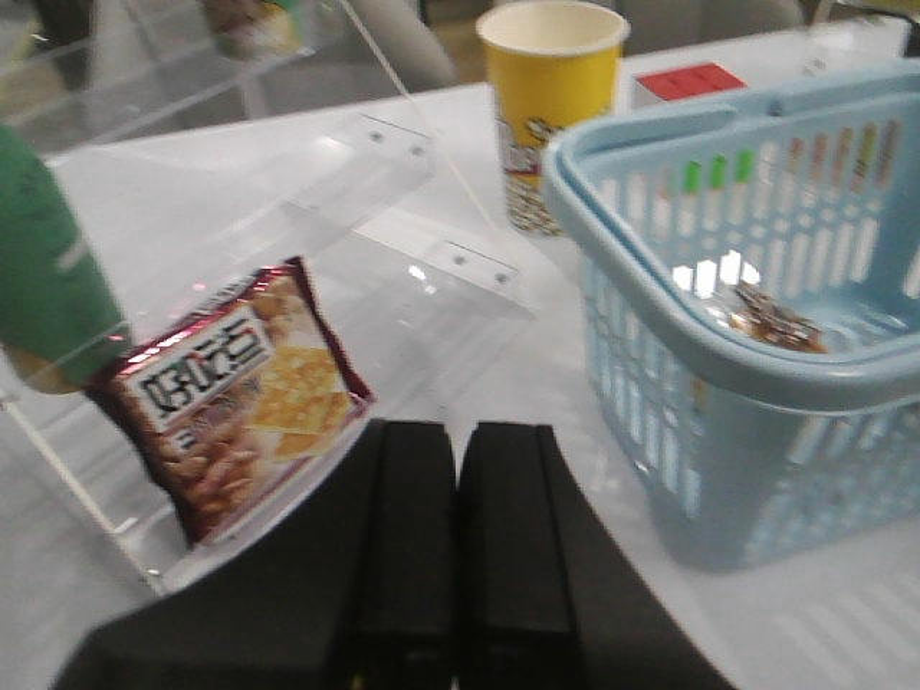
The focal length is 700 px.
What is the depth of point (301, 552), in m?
0.077
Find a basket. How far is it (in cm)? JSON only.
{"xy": [768, 449], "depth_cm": 31.6}
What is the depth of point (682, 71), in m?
0.706
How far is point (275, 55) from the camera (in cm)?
50.7
